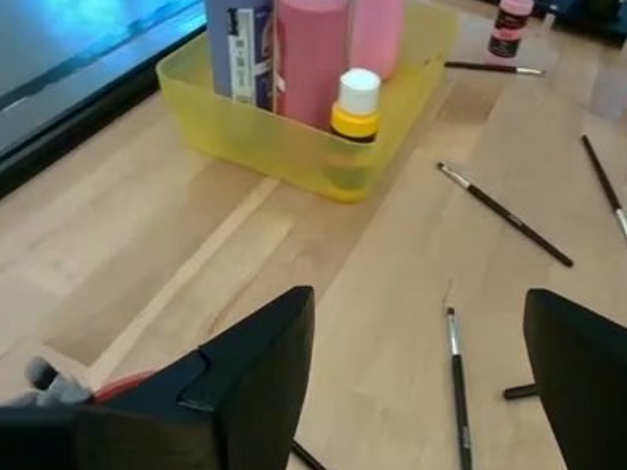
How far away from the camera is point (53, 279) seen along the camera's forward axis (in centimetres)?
34.6

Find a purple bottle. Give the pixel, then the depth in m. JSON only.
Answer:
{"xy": [239, 27], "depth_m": 0.362}

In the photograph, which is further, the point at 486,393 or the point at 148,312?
the point at 148,312

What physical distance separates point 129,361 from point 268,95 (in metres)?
0.219

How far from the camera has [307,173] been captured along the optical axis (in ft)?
1.291

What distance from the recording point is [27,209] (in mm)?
384

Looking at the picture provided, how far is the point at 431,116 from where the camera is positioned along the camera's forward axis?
49.1 centimetres

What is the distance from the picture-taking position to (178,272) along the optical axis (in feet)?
1.161

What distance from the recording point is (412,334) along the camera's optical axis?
328 millimetres

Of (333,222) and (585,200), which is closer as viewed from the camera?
(333,222)

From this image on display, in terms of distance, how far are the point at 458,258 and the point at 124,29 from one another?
2.234 metres

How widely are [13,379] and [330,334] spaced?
177 millimetres

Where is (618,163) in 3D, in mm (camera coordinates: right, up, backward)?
(291, 68, -457)

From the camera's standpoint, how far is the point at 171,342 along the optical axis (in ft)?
1.049

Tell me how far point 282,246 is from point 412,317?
105 millimetres

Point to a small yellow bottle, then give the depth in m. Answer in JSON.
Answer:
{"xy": [353, 105], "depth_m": 0.346}

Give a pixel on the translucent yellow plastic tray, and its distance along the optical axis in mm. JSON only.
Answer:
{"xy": [228, 117], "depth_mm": 387}

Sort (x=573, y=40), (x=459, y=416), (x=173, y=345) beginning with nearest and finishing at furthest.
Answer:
(x=459, y=416) < (x=173, y=345) < (x=573, y=40)

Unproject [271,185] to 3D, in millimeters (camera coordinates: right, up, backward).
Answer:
(-32, 39, -413)

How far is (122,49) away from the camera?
2.112 m
